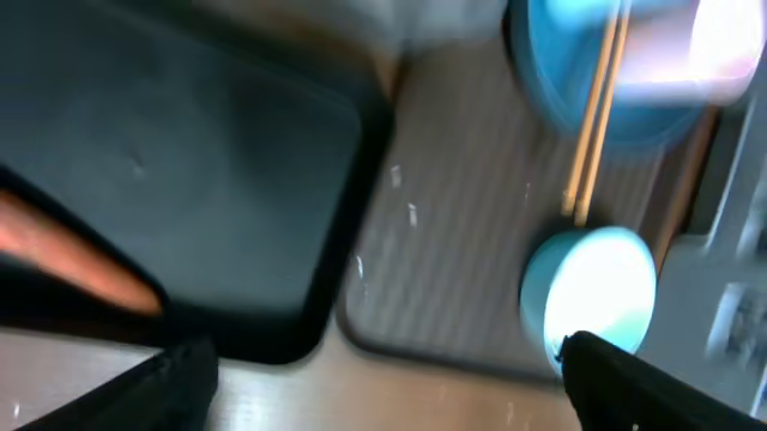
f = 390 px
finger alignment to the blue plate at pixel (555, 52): right: 14.0 centimetres, then up: 5.4 centimetres
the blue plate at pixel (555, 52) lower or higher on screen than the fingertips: higher
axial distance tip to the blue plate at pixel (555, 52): 27.7 centimetres
